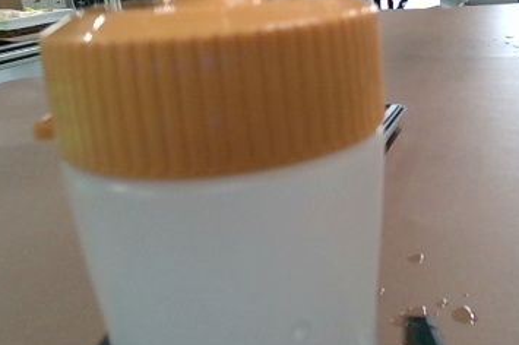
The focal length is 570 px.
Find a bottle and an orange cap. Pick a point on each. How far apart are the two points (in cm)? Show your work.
Bottle: at (218, 107), depth ~ 8.2 cm
Orange cap: at (218, 78), depth ~ 8.1 cm
Offset in the image plane ~ 0.4 cm
Depth offset = 8.2 - 8.1 = 0.1 cm
Total distance = sqrt(offset in the image plane**2 + depth offset**2) = sqrt(0.4**2 + 0.1**2) = 0.4 cm
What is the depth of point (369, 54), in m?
0.094
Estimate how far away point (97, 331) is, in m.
0.273
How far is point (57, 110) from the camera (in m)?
0.091
